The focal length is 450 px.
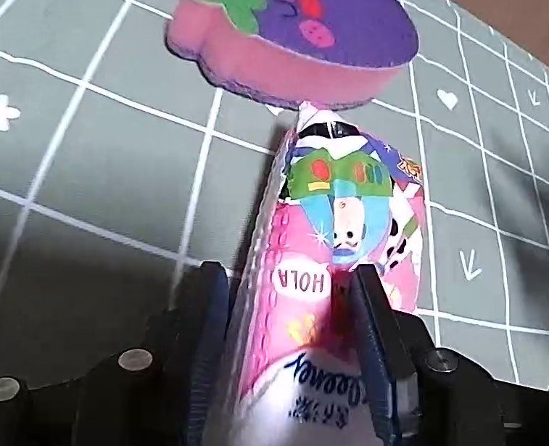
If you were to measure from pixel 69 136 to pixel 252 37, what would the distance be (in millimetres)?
70

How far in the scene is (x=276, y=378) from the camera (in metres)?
0.11

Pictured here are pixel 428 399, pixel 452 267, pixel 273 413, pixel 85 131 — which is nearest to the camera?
pixel 428 399

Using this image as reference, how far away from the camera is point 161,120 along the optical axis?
0.477 feet

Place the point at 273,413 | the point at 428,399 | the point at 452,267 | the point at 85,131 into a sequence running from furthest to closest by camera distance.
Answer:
the point at 452,267
the point at 85,131
the point at 273,413
the point at 428,399

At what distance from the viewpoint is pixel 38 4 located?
141 mm

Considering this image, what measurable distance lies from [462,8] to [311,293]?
28.2 centimetres

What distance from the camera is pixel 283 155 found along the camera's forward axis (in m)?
0.14

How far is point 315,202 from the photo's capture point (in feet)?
0.42

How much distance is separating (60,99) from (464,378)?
13.9cm

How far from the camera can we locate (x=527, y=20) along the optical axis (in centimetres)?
29.5

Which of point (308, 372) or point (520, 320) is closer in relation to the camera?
point (308, 372)

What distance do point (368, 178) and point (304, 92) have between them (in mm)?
47

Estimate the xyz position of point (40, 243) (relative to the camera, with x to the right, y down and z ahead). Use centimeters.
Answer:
(-6.5, 0.8, 11.3)

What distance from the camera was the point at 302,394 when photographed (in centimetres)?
10.7

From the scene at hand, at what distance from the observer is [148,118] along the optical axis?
143 millimetres

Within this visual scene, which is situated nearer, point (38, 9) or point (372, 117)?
point (38, 9)

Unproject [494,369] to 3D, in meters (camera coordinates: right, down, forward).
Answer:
(0.087, 0.062, 0.158)

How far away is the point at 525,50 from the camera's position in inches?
12.55

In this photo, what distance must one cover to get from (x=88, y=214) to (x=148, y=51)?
0.07 metres

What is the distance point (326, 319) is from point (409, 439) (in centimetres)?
4.6

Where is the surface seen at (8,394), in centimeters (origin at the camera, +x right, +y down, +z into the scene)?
(-4.9, 3.4, 6.9)

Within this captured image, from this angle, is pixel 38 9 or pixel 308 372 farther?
pixel 38 9
